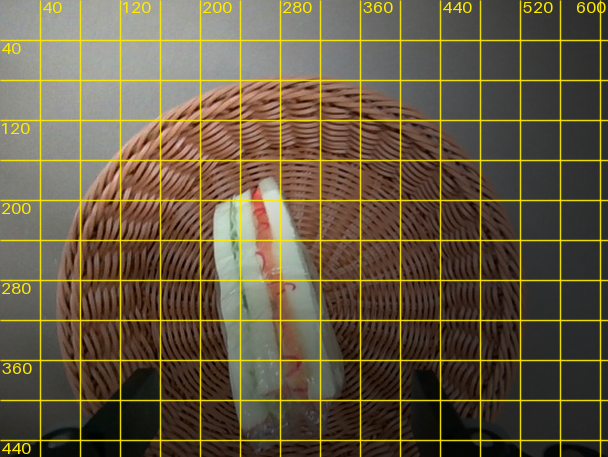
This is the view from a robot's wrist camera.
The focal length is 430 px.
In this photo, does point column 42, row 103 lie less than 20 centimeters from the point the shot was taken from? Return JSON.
{"result": false}
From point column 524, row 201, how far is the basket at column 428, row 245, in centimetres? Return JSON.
{"result_cm": 8.4}
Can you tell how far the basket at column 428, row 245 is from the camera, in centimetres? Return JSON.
{"result_cm": 30.6}
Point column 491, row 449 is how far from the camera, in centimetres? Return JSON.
{"result_cm": 9.6}
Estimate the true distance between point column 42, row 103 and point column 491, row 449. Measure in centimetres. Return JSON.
{"result_cm": 34.6}
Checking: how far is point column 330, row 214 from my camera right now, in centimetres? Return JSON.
{"result_cm": 30.2}
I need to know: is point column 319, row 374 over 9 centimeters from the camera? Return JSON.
{"result": true}
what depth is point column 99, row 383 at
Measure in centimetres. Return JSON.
{"result_cm": 27.4}
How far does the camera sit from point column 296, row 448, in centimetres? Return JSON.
{"result_cm": 31.0}
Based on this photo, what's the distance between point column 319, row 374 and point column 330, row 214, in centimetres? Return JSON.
{"result_cm": 13.1}
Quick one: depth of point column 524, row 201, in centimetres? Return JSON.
{"result_cm": 31.6}
